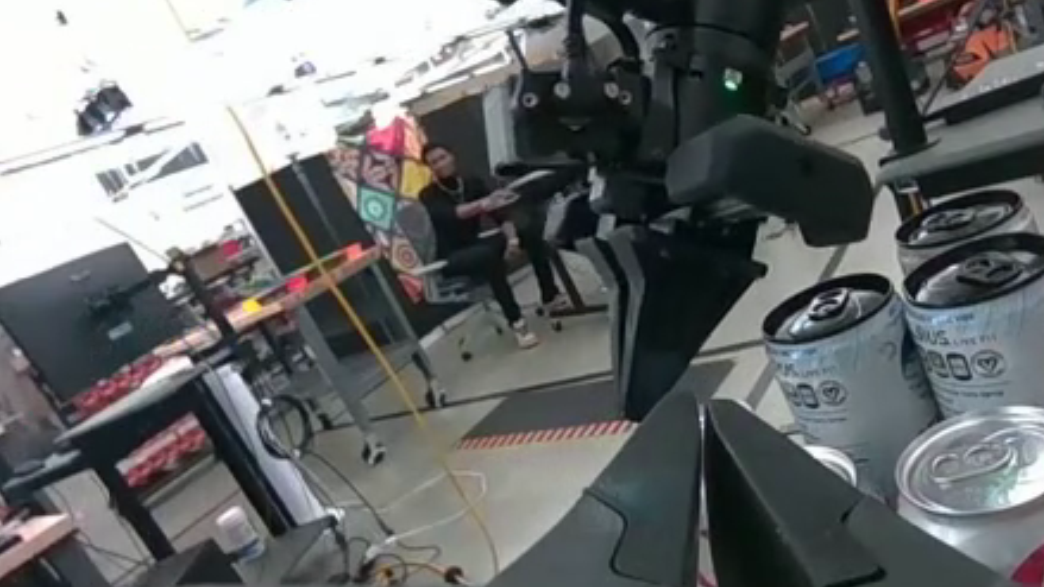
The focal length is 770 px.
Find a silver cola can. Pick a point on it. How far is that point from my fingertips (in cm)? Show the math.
Where the fingertips would meet: pixel (701, 429), depth ≈ 11.0 cm
Silver cola can: pixel (843, 355), depth ≈ 27.9 cm
Forward = object depth - fingertip depth = 27.9 - 11.0 = 16.9 cm
Right of the fingertips ≈ 6.7 cm
Down from the fingertips ≈ 0.3 cm
Straight-line distance = √(forward² + right² + down²) = √(16.9² + 6.7² + 0.3²) = 18.2 cm
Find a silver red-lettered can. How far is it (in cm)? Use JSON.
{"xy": [1011, 493], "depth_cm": 21.3}
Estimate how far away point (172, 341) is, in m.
2.933
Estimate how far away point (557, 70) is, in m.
0.279
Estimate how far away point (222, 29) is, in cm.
447.8
